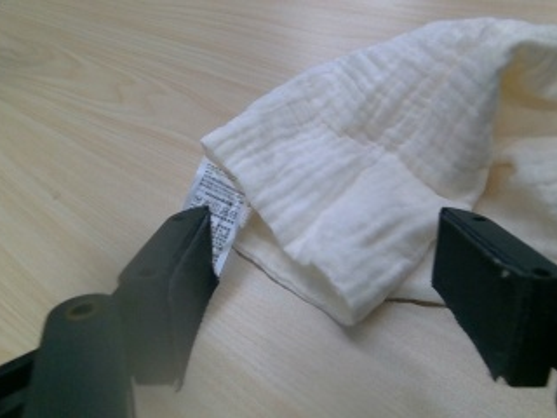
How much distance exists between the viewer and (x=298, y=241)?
176mm

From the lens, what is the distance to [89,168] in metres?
0.262

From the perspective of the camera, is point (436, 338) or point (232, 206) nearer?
point (436, 338)

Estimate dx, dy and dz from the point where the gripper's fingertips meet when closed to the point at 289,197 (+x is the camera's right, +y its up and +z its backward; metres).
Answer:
(-0.007, 0.014, -0.071)

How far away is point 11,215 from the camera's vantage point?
252 mm

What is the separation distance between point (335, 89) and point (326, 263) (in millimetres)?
101

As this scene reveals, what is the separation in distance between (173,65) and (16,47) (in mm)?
211

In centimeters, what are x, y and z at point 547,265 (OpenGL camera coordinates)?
(5.1, -1.1, -7.0)

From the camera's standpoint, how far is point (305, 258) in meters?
0.169

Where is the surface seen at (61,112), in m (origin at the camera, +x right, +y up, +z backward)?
(-0.177, 0.079, -0.312)

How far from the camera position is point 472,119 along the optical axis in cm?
15.2

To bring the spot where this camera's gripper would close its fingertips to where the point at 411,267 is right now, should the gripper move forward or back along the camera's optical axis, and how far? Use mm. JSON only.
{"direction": "forward", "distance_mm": 49}

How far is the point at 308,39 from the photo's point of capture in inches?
11.64

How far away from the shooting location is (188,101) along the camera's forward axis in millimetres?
282

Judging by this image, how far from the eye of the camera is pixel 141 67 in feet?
1.070

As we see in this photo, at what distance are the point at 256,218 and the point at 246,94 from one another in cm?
11.4

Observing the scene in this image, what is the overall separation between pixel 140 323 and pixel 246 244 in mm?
122

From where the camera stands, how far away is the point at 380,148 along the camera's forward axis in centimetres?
19.7

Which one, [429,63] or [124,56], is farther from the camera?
[124,56]

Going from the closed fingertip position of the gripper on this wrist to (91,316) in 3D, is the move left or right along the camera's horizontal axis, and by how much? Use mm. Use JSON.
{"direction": "left", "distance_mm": 44}

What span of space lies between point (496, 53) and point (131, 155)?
22.0 centimetres

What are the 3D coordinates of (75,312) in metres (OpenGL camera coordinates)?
(-0.036, -0.018, -0.068)

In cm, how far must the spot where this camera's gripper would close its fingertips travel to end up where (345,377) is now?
7.2

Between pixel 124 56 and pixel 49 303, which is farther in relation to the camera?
pixel 124 56

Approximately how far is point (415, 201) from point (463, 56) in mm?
65

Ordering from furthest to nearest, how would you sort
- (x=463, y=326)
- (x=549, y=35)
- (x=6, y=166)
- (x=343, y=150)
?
(x=6, y=166) → (x=343, y=150) → (x=549, y=35) → (x=463, y=326)

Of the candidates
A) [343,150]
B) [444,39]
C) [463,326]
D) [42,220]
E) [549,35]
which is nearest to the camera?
[463,326]
